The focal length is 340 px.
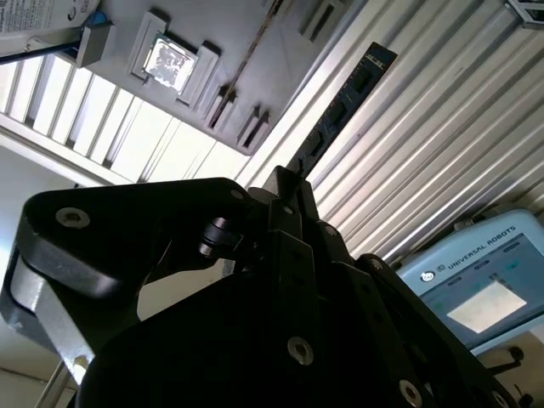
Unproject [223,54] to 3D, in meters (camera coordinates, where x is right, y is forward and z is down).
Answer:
(-0.040, 0.288, -0.128)

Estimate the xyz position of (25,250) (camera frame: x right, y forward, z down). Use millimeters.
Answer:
(-50, 68, 10)

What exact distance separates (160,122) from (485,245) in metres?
0.37

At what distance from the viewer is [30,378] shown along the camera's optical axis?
2028 mm

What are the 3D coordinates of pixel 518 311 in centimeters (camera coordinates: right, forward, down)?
(32.2, 43.4, 14.1)

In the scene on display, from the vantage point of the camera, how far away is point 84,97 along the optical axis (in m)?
0.32

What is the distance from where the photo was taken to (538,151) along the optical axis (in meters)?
0.35

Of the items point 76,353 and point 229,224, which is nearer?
point 76,353

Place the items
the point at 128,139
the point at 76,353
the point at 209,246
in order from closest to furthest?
the point at 76,353, the point at 209,246, the point at 128,139

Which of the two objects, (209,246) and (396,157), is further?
(396,157)

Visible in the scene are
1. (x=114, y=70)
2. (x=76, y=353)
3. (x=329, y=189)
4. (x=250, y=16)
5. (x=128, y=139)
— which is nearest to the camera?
(x=76, y=353)

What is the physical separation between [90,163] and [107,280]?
1.095ft

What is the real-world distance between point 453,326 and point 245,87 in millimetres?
415

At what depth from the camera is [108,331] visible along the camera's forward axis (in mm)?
66

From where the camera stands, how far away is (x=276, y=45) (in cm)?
28.4

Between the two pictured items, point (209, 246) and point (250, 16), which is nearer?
point (209, 246)

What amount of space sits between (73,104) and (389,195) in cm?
33.8

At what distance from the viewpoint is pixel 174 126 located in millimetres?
330

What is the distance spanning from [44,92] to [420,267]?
42.9 cm

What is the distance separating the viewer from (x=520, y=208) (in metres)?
0.35

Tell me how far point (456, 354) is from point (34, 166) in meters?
0.41

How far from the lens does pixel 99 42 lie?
0.27 meters

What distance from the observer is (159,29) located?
269 mm
